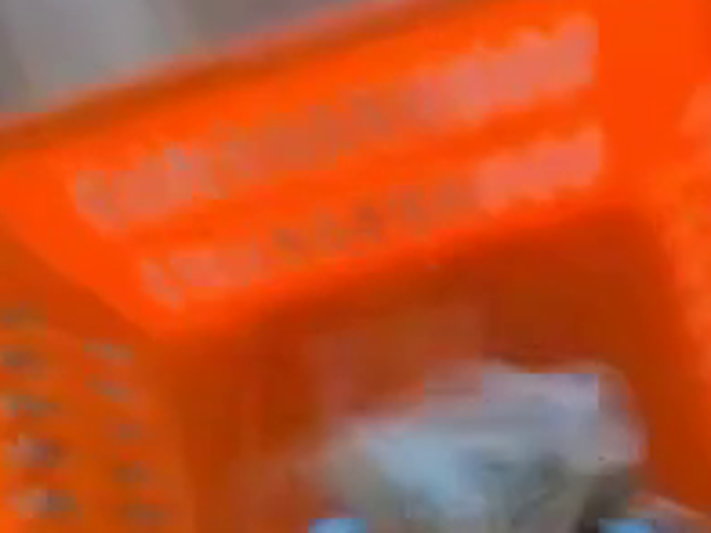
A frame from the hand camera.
**In three-dimensional space, how far apart are the basket at (299, 114) and the crumpled Stevia sachet at (484, 484)?
Options: 0.06 meters | 0.02 meters | 0.04 meters**
0.06 meters

**In three-dimensional space, how far apart are point (404, 193) and point (270, 219)?
Options: 0.01 meters | 0.02 meters**
0.02 meters

**In three-dimensional space, how far apart are point (542, 411) and point (596, 455)? Round it.**
0.01 meters

**In three-dimensional space, how far apart are point (513, 360) and point (139, 375)?
Options: 0.02 meters | 0.06 meters | 0.03 meters | 0.12 meters**
0.06 meters

